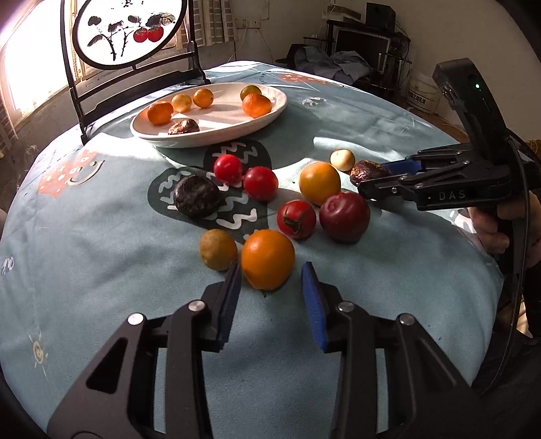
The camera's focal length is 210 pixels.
The photo places the plate @ (272, 116) at a depth of 242 millimetres.
When the smooth orange fruit @ (267, 259) and the bench cloth @ (338, 111) are compared by distance to the camera, the closer is the smooth orange fruit.
The direct distance between the bench cloth @ (338, 111) and the smooth orange fruit @ (267, 259) works out to 302 millimetres.
Measured from the camera, the spot at pixel (184, 202) is 163 millimetres away.
Of the two, the spot at pixel (359, 95) and the spot at pixel (214, 340), the one nearest the camera is the spot at pixel (214, 340).
Along the camera's viewing axis, the spot at pixel (283, 59) is 1133 millimetres out.
The estimated distance from the spot at pixel (184, 202) to the plate @ (272, 116) is 157 millimetres.
The spot at pixel (304, 108) and the spot at pixel (283, 59) sit about 1191 millimetres from each other.
